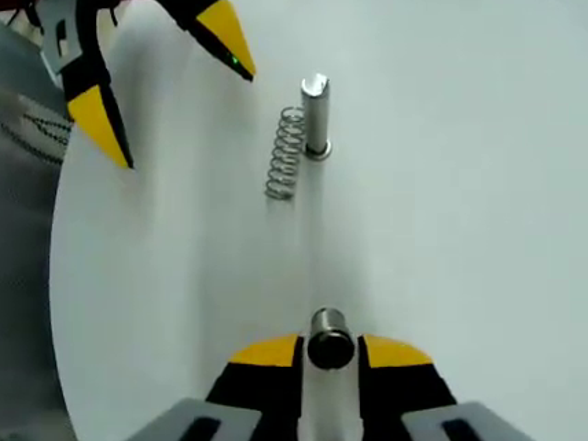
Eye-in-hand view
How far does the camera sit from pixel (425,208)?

Depth: 150 mm.

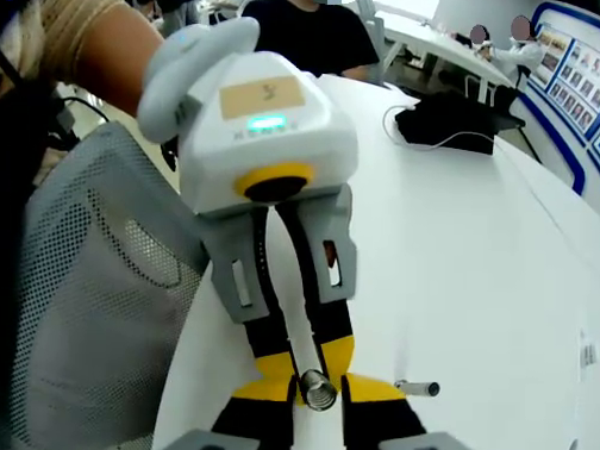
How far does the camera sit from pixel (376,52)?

Depth: 838 mm.

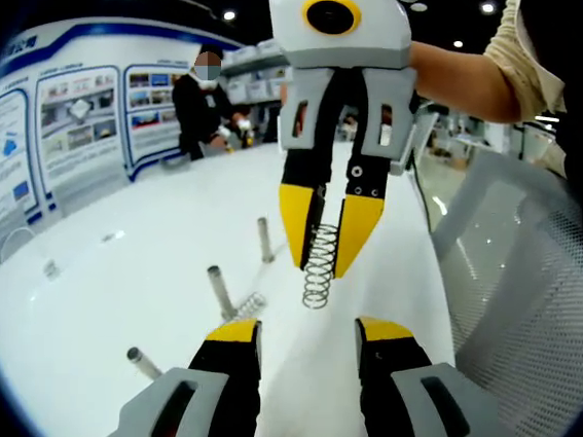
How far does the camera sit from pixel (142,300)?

Depth: 206 mm.

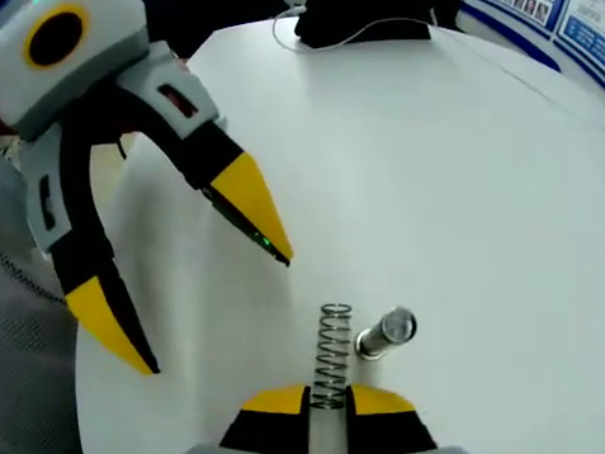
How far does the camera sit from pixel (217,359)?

Depth: 124 mm.

